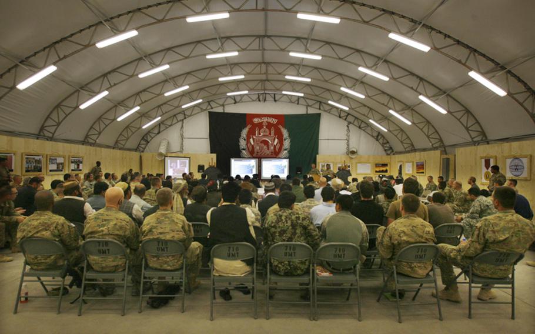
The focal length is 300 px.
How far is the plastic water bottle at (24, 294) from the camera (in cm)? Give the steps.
Endpoints: (24, 283), (24, 303)
Actual size ~ 22.5 cm
Apparent size = 303 - 283 = 20 px
Distance = focal length * actual size / apparent size = 300 * 22.5 / 20 = 337.5 cm
